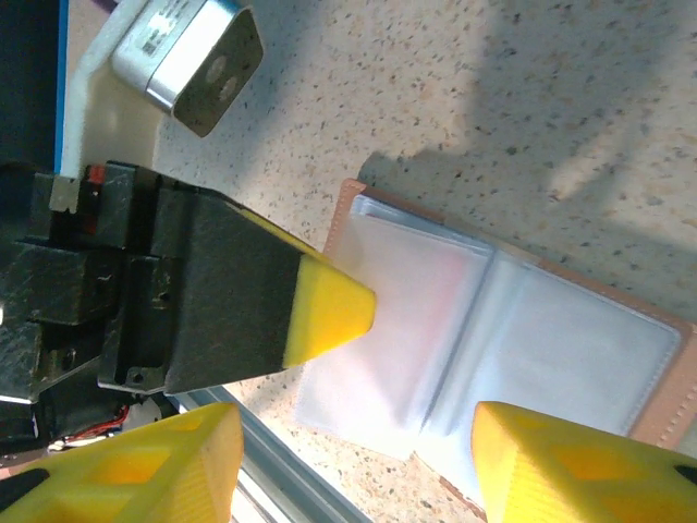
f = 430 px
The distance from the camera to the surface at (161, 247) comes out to 12 centimetres.
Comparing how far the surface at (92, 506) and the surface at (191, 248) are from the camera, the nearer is the surface at (92, 506).
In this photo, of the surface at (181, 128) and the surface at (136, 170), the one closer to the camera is the surface at (136, 170).
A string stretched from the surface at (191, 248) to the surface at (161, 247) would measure 1 centimetre.
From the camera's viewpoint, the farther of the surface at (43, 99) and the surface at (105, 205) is the surface at (43, 99).
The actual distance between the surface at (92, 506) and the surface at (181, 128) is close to 31 centimetres.
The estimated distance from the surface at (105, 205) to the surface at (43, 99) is 60 centimetres.
